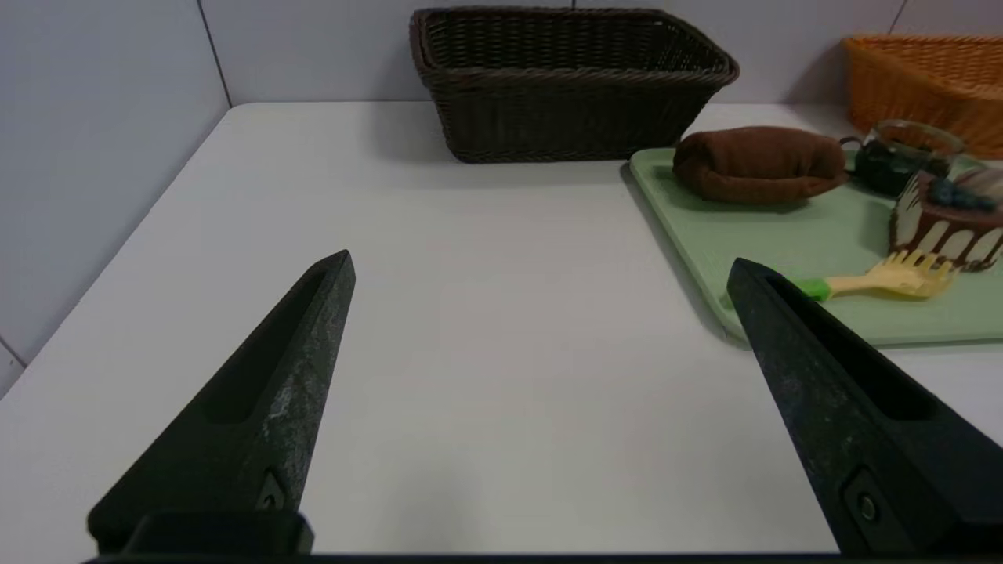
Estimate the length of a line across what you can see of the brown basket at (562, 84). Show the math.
Actual size ≈ 26.0 cm
Opposite edges: (425, 84), (727, 84)
Size in pixels = 727 − 425 = 302 px
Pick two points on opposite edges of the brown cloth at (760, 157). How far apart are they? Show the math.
Actual size ≈ 6.4 cm
Opposite edges: (760, 126), (760, 203)
Size in pixels = 203 − 126 = 77 px
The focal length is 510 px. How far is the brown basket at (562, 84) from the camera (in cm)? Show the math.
Depth = focal length × actual size ÷ size in pixels = 510 × 26.0 ÷ 302 = 43.9 cm
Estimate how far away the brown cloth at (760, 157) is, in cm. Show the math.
Depth = focal length × actual size ÷ size in pixels = 510 × 6.4 ÷ 77 = 42.4 cm
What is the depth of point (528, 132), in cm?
46.9
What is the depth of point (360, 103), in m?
0.598
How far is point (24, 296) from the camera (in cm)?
30.1
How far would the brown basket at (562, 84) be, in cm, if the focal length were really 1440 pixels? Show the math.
Depth = focal length × actual size ÷ size in pixels = 1440 × 26.0 ÷ 302 = 124.0 cm
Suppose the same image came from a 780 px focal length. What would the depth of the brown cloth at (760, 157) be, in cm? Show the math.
Depth = focal length × actual size ÷ size in pixels = 780 × 6.4 ÷ 77 = 64.8 cm
